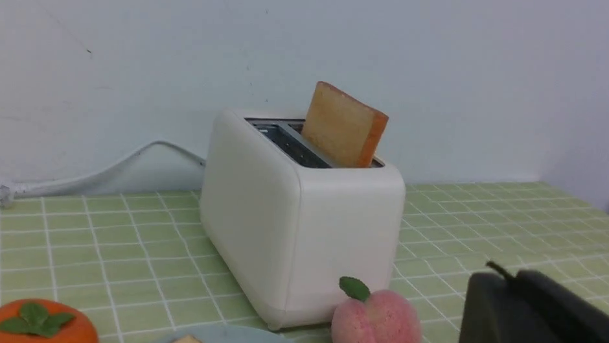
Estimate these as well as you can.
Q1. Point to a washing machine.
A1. not in this picture

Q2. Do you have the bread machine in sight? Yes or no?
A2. yes

